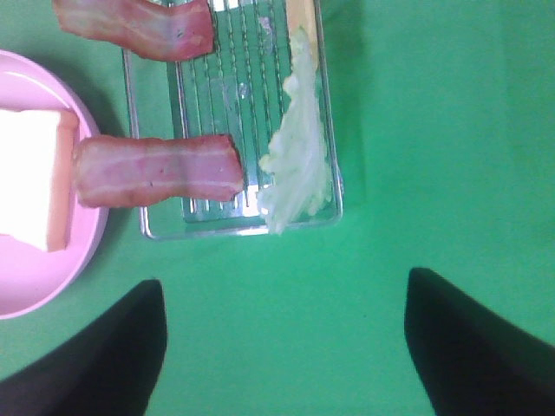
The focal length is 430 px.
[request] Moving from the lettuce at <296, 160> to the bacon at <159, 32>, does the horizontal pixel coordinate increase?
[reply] no
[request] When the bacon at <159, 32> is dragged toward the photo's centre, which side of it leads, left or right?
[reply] right
